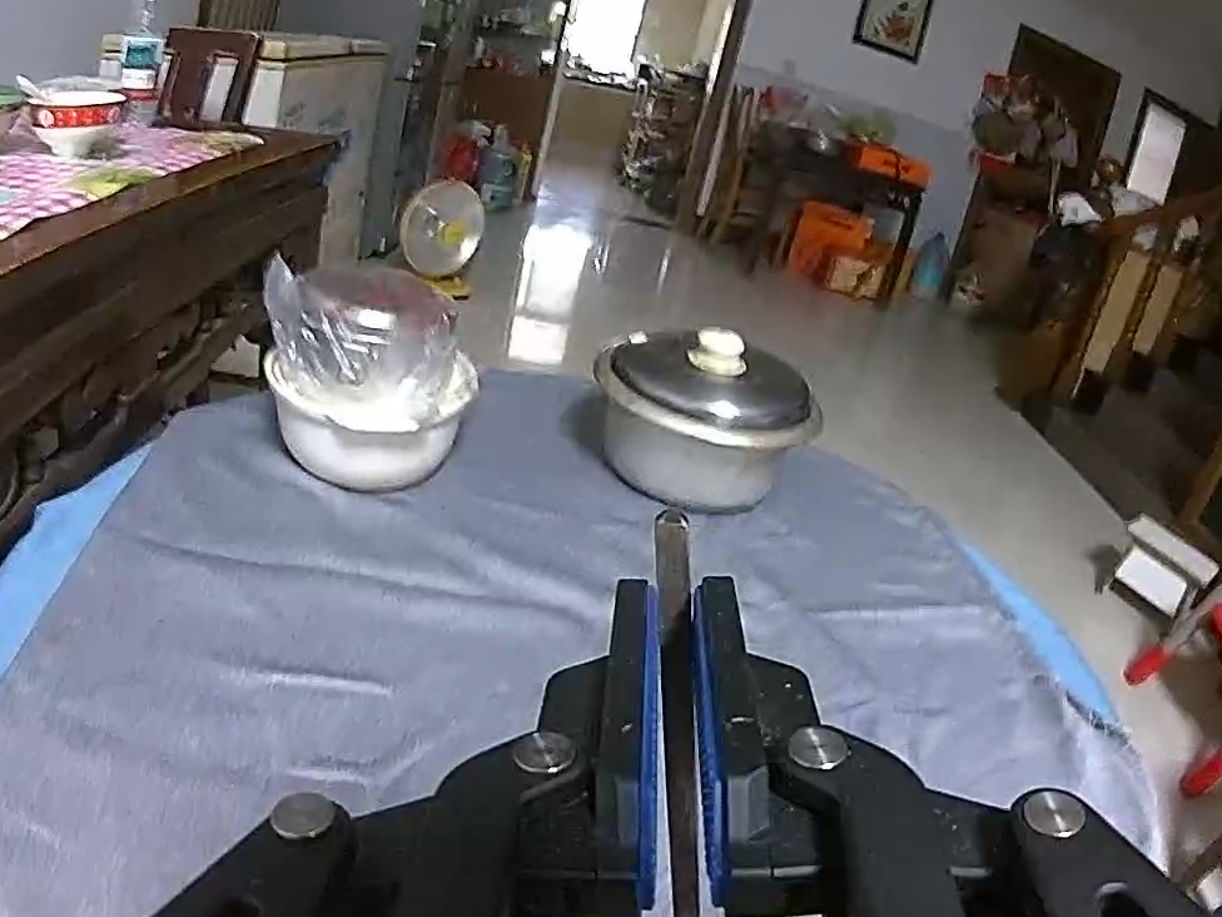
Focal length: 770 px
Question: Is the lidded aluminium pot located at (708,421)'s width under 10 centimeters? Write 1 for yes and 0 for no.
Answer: 0

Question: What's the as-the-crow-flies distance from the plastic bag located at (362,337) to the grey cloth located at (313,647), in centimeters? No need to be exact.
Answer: 23 centimeters.

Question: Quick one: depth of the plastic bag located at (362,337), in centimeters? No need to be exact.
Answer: 54 centimeters.

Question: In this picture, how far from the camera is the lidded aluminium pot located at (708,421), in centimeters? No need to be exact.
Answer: 65 centimeters.

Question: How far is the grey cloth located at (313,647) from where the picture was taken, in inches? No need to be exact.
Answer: 17 inches.

